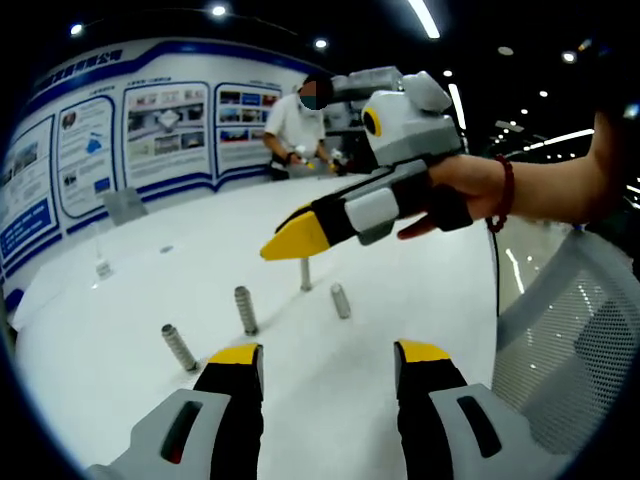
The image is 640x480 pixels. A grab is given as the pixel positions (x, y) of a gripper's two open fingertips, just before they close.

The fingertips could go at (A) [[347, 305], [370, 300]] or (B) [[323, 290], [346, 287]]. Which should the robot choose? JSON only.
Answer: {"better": "B", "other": "finger_hits_object"}

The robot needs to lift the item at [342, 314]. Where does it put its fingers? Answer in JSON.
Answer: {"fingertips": [[324, 302], [353, 298]]}

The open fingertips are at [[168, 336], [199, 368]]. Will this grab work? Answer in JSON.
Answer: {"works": true}

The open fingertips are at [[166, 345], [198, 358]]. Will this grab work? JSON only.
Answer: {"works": true}

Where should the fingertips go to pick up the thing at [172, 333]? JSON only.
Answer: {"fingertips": [[166, 361], [196, 341]]}

